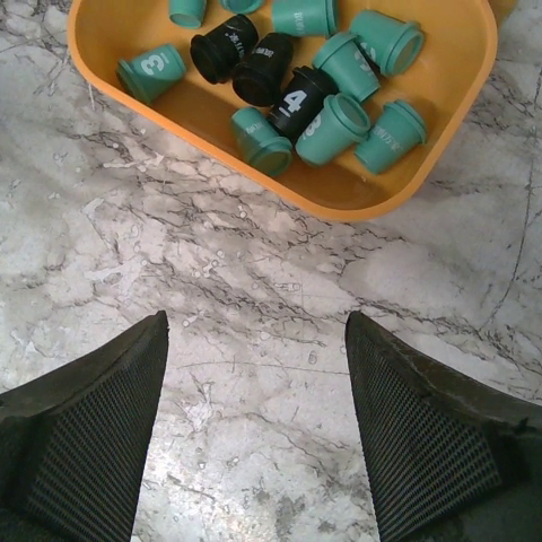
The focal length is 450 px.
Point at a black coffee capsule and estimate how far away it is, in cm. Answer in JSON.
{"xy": [217, 51], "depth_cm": 29.6}
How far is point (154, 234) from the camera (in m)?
0.325
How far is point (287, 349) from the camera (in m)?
0.307
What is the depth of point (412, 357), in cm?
10.2
